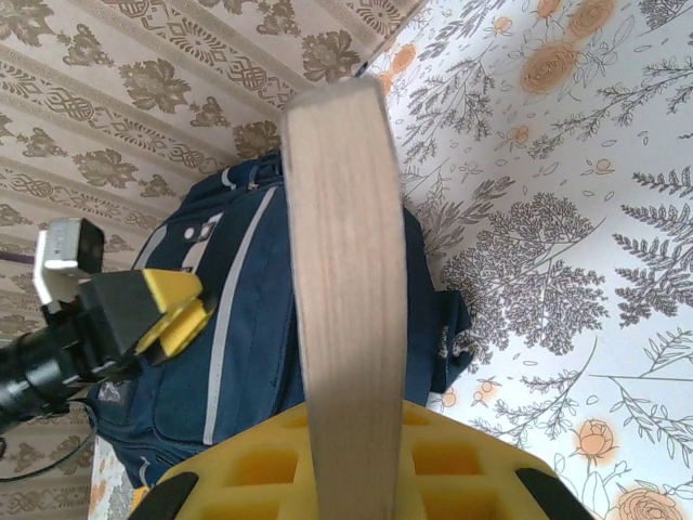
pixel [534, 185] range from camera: 29.1 centimeters.
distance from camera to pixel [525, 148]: 30.3 centimeters.
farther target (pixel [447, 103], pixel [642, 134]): Pixel [447, 103].
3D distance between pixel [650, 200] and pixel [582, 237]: 4.0 centimeters.
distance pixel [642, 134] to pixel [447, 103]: 16.0 centimeters.
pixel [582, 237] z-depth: 26.0 centimeters.
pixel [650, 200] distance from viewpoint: 23.9 centimeters.
